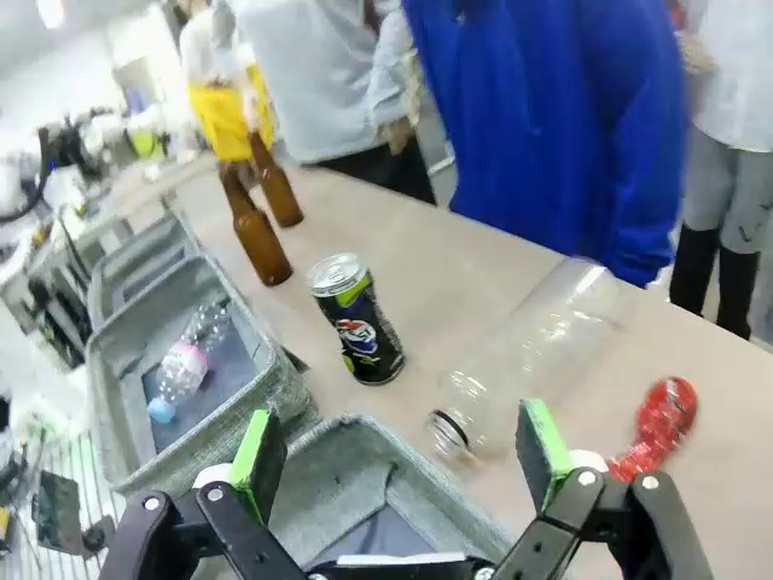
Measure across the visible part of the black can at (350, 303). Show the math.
Physical size ≈ 14.0 cm
Edge pixels: (328, 257), (389, 381)
Size in the image = √((389 - 328)² + (381 - 257)²) = 138 px
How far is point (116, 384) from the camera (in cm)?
51.7
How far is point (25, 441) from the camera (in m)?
0.627
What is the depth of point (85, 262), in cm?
179.4
